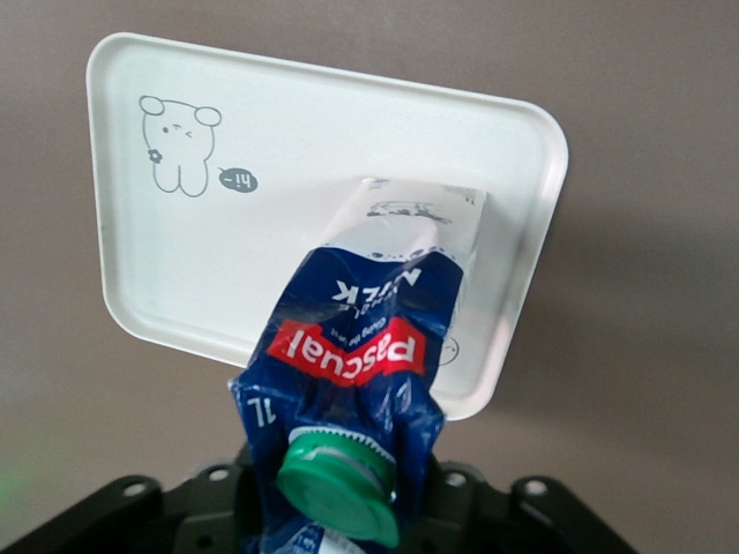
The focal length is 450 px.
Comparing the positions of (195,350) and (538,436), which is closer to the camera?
(538,436)

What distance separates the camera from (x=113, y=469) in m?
0.442

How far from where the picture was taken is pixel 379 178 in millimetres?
284

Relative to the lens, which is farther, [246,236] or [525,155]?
[246,236]

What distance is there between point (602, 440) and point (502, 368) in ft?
0.297

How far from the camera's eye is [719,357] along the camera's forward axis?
0.282 metres

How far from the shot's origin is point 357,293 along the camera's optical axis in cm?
15.3

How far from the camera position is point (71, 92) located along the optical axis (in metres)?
0.311

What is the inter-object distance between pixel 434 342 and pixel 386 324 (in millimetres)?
15

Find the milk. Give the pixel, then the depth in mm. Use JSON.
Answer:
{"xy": [358, 335], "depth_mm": 138}

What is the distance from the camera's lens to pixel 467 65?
0.254 m

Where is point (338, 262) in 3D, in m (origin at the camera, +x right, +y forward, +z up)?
(-0.012, 0.164, 0.006)

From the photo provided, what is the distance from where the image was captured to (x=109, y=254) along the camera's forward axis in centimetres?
34.3

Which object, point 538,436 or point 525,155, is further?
point 538,436

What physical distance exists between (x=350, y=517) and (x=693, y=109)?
267 millimetres

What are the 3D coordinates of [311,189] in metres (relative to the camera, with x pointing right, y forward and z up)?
(-0.041, 0.298, 0.059)

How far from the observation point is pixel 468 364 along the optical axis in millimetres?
312

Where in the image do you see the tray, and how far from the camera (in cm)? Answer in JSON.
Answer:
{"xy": [208, 266], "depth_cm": 33.6}
